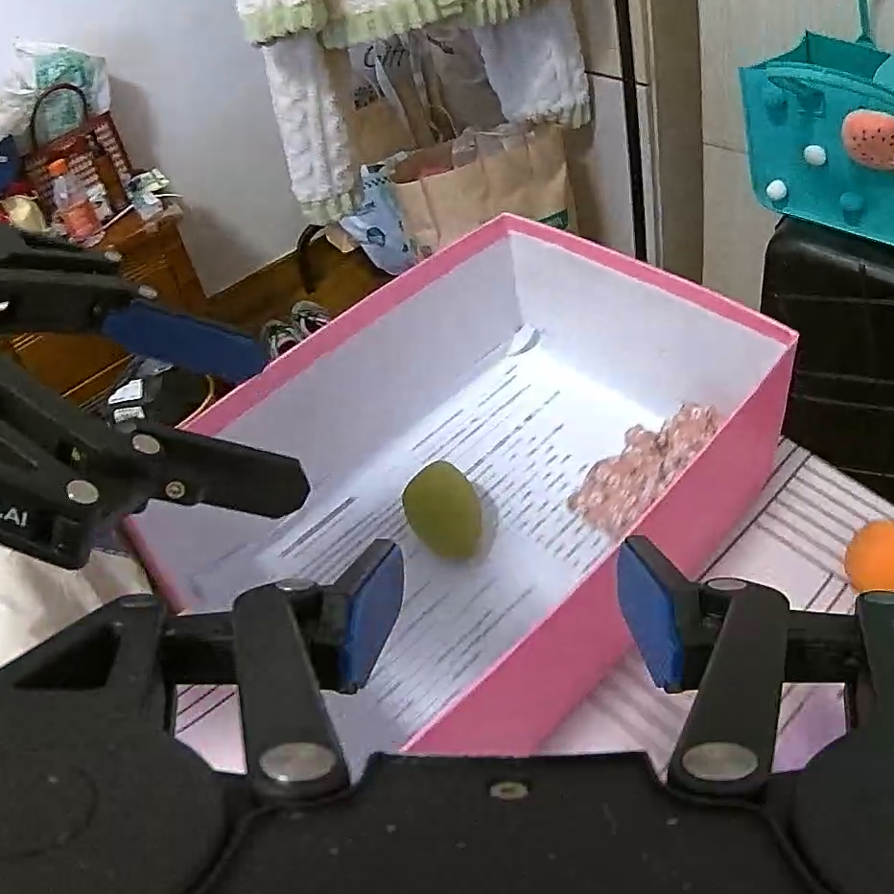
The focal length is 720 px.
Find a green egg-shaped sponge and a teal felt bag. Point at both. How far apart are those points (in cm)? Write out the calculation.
Green egg-shaped sponge: at (442, 507), depth ~ 38.9 cm
Teal felt bag: at (880, 152), depth ~ 66.8 cm
Offset across the image ~ 54.6 cm
Depth offset = 66.8 - 38.9 = 27.9 cm
Straight-line distance = sqrt(offset across the image**2 + depth offset**2) = sqrt(54.6**2 + 27.9**2) = 61.3 cm
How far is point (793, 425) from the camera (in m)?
0.974
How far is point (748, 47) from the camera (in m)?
0.907
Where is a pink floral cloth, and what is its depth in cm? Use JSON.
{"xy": [644, 462], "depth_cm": 36.8}
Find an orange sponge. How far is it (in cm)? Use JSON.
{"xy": [889, 558], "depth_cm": 31.6}
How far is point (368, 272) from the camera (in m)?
1.838
